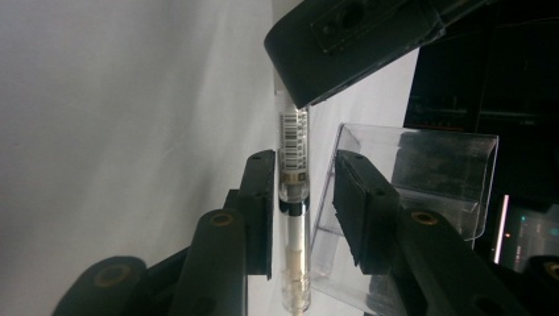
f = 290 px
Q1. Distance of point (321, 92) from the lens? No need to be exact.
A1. Around 3 inches.

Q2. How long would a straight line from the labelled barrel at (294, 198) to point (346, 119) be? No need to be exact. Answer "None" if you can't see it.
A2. Around 6 inches.

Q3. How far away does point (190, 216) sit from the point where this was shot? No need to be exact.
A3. Around 4 inches.

